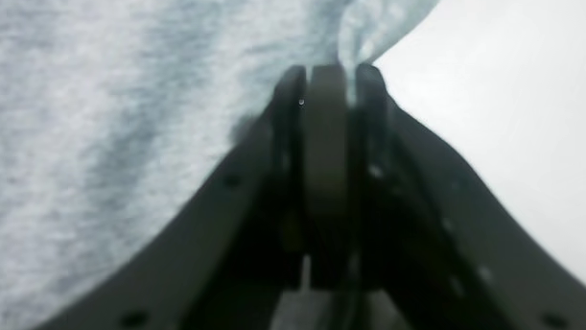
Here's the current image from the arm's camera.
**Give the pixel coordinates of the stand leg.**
I can't see the stand leg here.

**I'm trying to figure out if the T-shirt at (0, 56) or the spot at (509, 52) is closer to the camera. Which?**
The spot at (509, 52) is closest.

**Estimate the camera's range to the spot at (122, 82). Use cm. Roughly is fine.**
I'd estimate 13 centimetres.

